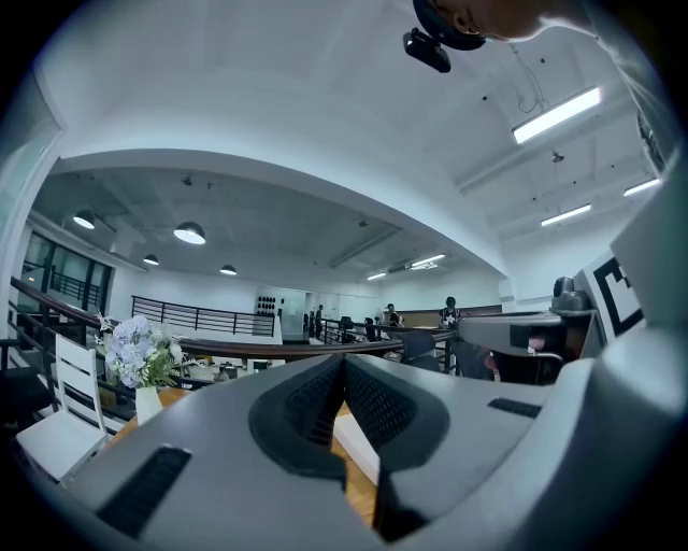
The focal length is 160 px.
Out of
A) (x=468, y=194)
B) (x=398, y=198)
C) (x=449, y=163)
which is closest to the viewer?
(x=398, y=198)

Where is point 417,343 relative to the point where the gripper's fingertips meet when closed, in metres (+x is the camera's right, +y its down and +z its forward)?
(0.468, 0.376, 0.813)

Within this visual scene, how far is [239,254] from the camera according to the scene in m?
5.32

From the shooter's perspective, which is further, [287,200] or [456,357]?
[287,200]

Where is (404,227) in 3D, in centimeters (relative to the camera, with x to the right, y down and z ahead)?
(70.6, -54.0, 172.0)

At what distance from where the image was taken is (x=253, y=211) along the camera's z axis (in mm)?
3512

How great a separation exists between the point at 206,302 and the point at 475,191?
26.942 ft

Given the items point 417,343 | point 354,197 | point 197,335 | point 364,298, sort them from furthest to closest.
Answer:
point 364,298 → point 197,335 → point 354,197 → point 417,343

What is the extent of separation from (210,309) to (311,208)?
4935 mm

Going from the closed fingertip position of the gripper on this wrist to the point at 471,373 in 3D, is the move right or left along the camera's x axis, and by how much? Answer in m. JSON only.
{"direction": "right", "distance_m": 1.286}

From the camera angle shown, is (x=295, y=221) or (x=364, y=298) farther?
(x=364, y=298)

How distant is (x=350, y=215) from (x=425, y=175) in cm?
210.7

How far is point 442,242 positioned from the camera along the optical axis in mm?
1979

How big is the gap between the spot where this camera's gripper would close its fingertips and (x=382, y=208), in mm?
1534

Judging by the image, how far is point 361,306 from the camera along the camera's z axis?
6.91 metres

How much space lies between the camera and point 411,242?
4.85m

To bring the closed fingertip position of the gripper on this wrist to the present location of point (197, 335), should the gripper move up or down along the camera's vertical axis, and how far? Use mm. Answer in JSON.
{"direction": "down", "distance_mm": 1978}

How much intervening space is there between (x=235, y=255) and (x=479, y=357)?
6.82 m

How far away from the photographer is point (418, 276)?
20.235ft

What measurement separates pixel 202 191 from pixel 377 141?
3465 millimetres

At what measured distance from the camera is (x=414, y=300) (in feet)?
20.06

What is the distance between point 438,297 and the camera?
5385 mm

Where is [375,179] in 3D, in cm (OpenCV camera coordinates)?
(32.8, -93.9, 142.7)

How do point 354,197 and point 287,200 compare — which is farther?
point 287,200

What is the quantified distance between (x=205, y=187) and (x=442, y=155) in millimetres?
4457

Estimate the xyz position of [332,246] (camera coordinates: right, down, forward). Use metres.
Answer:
(-0.320, -0.991, 5.551)

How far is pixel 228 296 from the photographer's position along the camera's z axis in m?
5.20
